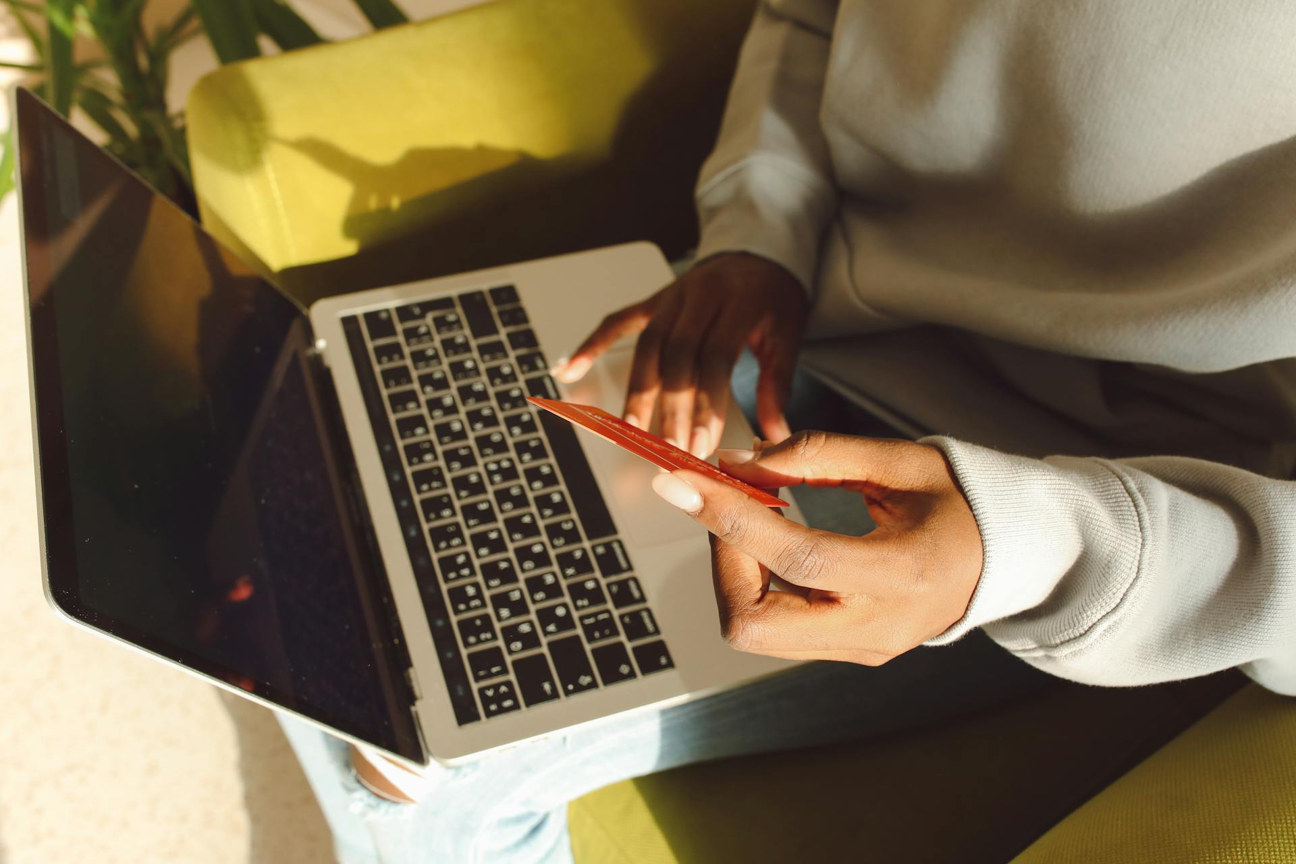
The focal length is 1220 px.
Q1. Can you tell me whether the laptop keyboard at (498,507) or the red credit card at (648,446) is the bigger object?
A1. The laptop keyboard

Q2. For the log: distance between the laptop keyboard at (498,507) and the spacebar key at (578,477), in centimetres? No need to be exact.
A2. About 4 centimetres

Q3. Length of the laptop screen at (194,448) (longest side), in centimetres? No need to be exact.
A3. About 32 centimetres

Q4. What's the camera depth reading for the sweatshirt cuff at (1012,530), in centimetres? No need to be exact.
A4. About 44 centimetres

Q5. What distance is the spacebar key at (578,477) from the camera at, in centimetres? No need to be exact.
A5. About 61 centimetres

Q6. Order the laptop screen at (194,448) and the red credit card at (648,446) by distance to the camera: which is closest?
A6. The red credit card

